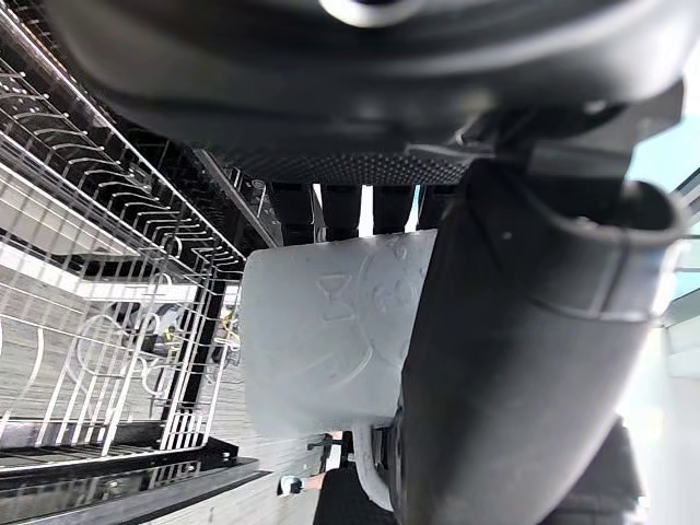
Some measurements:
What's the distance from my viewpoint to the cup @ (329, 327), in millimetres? Approximately 100 millimetres.
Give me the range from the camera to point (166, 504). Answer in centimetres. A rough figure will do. Approximately 31 centimetres.
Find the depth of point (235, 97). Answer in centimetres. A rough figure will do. Approximately 4 centimetres.
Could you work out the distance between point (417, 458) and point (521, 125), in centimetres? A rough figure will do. Approximately 6 centimetres.
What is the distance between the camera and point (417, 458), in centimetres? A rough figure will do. Approximately 6 centimetres.
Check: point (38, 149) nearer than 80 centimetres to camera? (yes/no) Yes.
